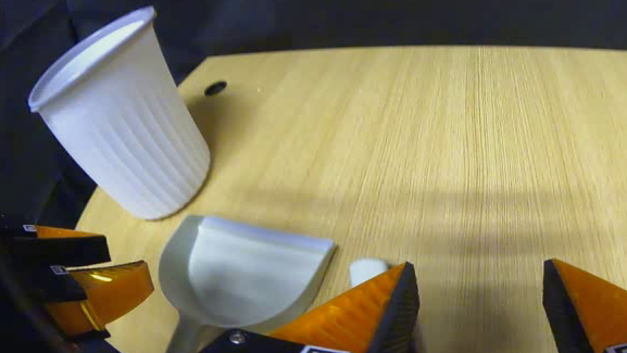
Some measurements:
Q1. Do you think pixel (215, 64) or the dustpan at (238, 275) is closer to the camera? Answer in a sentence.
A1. Looking at pixel (215, 64) and the dustpan at (238, 275), the camera sits closer to the dustpan at (238, 275).

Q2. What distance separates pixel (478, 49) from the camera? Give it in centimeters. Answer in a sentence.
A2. The depth of pixel (478, 49) is 50.9 cm.

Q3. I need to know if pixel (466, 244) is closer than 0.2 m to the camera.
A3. No.

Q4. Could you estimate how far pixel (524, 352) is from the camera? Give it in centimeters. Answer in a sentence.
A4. From where the picture was taken, pixel (524, 352) is about 22.4 cm away.

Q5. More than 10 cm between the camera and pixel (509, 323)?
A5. Yes.

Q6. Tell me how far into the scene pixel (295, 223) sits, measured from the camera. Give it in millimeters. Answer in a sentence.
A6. Along the camera's viewing axis, pixel (295, 223) is 387 mm out.

